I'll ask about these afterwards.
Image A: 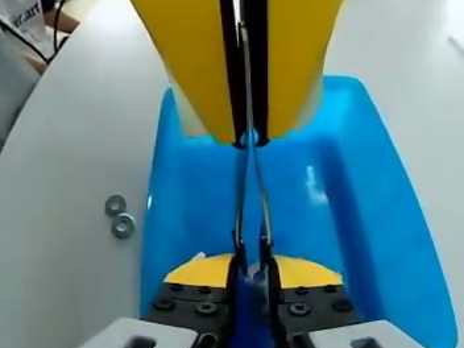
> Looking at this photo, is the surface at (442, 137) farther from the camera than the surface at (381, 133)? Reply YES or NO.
YES
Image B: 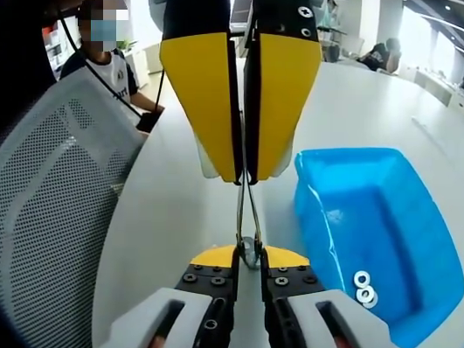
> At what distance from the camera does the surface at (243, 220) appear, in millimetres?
160 mm
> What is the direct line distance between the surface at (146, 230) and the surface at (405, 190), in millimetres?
252 mm
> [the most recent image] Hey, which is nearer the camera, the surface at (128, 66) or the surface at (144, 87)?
The surface at (128, 66)
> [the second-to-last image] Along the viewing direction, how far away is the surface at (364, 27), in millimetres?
294 mm
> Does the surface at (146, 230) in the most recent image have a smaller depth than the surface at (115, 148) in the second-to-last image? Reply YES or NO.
YES
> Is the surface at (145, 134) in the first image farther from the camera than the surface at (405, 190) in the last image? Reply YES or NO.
YES
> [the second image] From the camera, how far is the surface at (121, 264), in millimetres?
133 mm
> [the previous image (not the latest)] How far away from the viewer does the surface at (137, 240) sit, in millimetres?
161 mm
